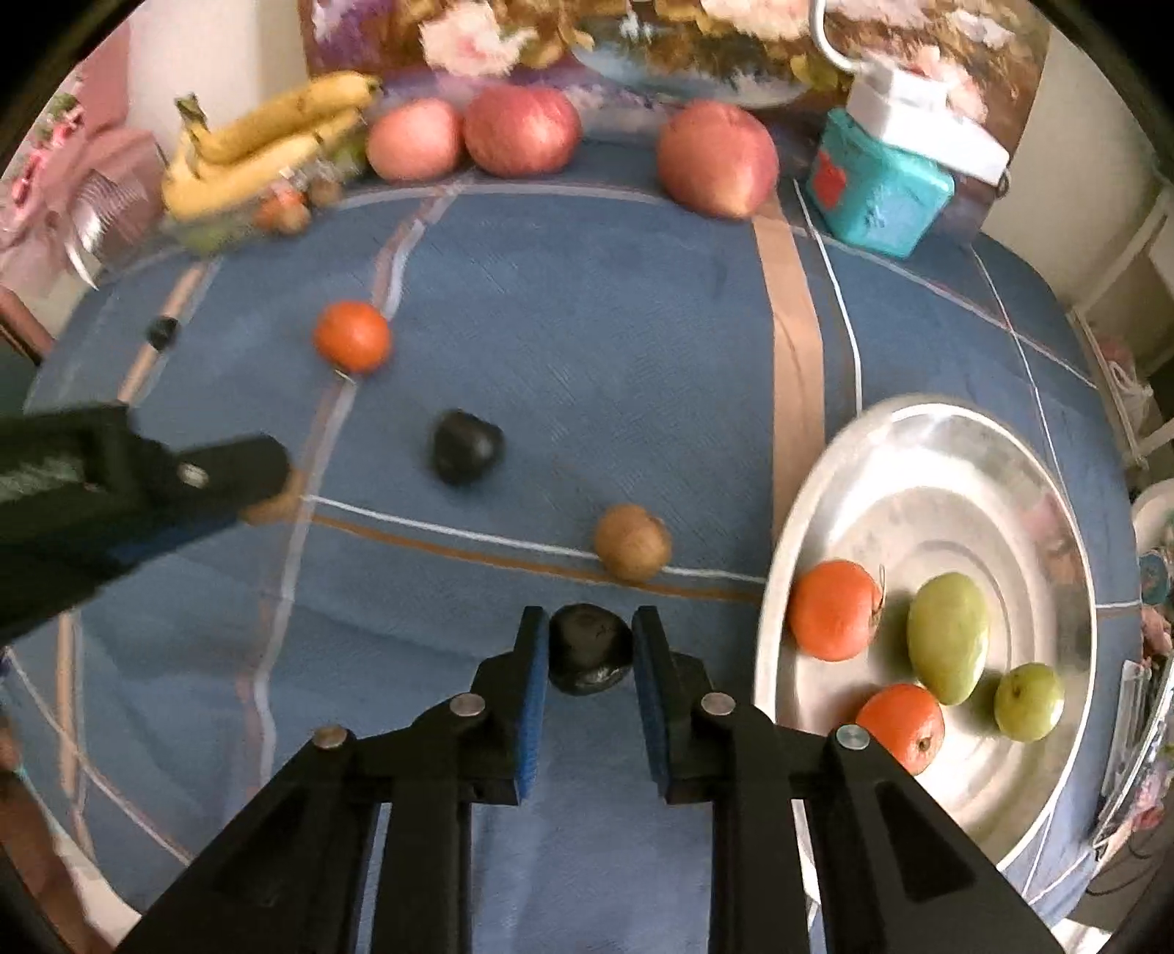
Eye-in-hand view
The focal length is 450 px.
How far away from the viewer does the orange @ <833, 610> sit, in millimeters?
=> 130 mm.
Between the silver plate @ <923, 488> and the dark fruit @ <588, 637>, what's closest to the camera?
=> The dark fruit.
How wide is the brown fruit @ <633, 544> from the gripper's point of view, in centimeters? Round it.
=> 3 cm.
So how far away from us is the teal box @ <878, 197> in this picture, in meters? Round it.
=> 0.19 m.
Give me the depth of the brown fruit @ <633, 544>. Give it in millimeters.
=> 146 mm.
